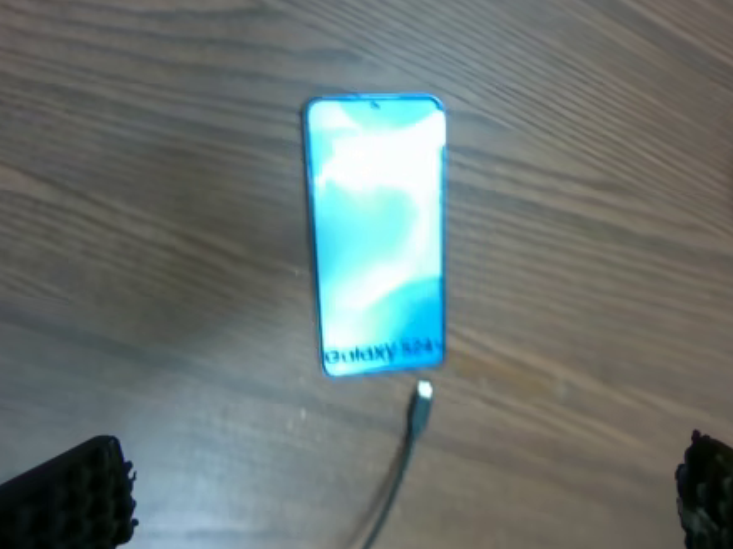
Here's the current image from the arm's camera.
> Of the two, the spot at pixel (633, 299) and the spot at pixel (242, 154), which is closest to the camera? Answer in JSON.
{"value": "spot at pixel (242, 154)"}
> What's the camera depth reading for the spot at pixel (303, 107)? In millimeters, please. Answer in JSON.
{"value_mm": 289}
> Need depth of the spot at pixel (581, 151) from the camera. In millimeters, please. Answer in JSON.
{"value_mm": 322}
